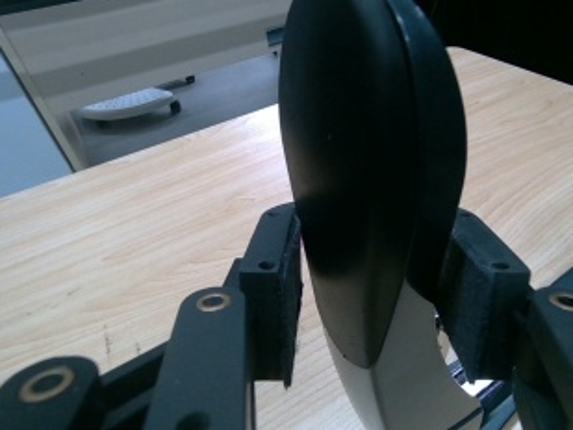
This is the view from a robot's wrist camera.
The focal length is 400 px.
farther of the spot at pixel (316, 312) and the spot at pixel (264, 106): The spot at pixel (264, 106).
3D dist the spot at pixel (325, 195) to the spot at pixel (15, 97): 1.41 meters.
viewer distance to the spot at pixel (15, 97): 1.22 meters.
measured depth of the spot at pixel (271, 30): 1.51 meters.
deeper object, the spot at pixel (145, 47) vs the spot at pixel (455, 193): The spot at pixel (145, 47).
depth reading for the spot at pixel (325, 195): 0.09 meters.
